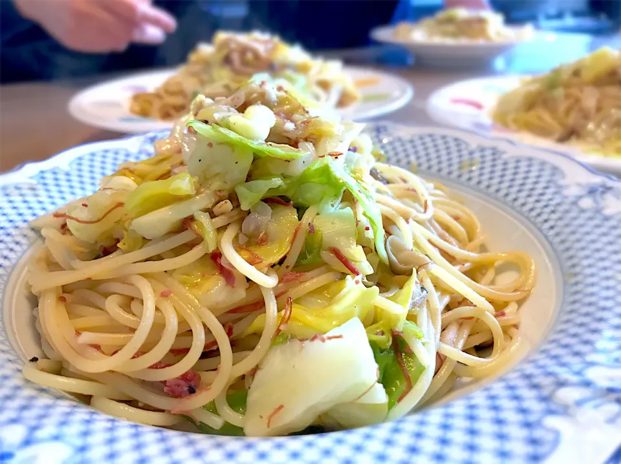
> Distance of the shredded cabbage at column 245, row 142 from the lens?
27.6 centimeters
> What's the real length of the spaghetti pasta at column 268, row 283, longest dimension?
18.8 centimeters
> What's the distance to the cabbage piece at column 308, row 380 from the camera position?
24.8 centimeters
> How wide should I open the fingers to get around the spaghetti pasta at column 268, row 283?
13.1 centimeters
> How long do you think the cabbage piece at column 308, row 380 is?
4.9 centimeters
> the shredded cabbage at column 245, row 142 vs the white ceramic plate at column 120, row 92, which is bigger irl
the white ceramic plate
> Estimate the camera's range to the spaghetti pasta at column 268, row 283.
27.2 centimeters
